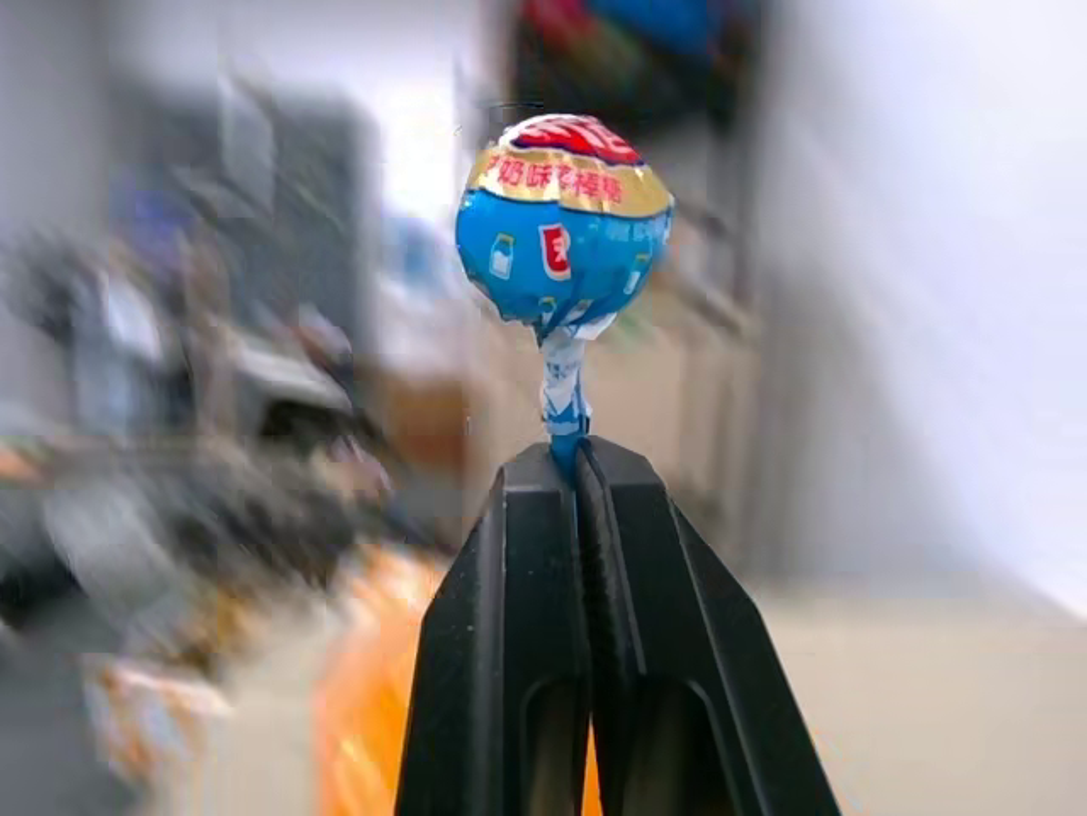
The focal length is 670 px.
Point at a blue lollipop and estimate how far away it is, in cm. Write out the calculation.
Position in the image: (564, 215)
Endpoints: (456, 245), (619, 313)
Span in the image = sqrt((619 - 456)^2 + (313 - 245)^2) = 177 px
Physical span: about 2.7 cm
Depth = focal length * physical span / span in the image = 670 * 2.7 / 177 = 10.2 cm
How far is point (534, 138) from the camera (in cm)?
10.6
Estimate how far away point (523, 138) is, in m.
0.107
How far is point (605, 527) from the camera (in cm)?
7.4
